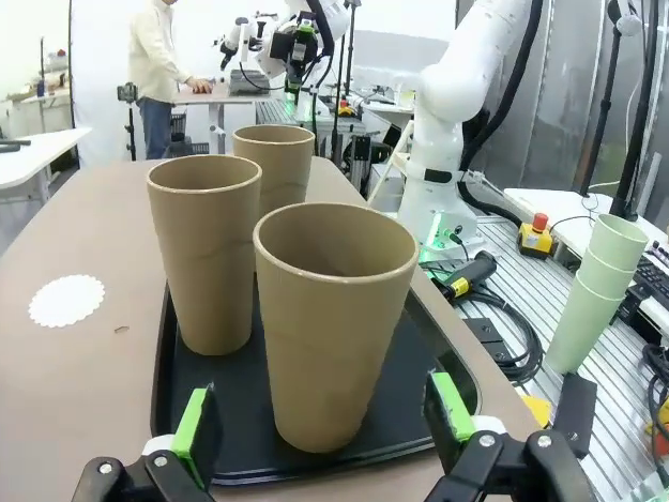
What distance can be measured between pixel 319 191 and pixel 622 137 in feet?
8.407

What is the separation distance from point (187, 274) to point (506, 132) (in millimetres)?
3624

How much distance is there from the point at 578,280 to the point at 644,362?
0.964ft

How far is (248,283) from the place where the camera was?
0.997ft

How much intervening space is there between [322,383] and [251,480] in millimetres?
91

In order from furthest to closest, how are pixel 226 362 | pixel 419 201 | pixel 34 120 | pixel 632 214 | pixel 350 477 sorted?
1. pixel 34 120
2. pixel 632 214
3. pixel 419 201
4. pixel 226 362
5. pixel 350 477

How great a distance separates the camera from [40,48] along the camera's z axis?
257.6 cm

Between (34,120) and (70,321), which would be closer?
(70,321)

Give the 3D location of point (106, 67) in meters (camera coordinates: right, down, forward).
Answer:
(-1.794, -1.464, 2.467)

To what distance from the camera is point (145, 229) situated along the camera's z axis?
1.702ft

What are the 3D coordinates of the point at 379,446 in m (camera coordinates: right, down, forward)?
(0.032, 0.139, 0.251)

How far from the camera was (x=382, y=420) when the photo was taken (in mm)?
272

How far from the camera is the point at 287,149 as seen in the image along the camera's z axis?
35.8 centimetres

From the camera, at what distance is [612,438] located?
403 millimetres

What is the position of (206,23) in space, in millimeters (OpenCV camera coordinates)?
(-983, -1772, 2538)

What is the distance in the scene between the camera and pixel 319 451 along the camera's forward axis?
0.242m

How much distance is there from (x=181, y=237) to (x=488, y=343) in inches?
19.17

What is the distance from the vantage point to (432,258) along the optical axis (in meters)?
0.763

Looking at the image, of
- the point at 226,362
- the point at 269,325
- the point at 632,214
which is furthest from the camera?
the point at 632,214

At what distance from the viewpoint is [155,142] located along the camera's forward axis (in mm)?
2103

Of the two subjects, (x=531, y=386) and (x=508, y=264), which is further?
(x=508, y=264)

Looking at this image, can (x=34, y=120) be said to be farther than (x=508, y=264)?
Yes

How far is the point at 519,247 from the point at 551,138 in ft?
8.173
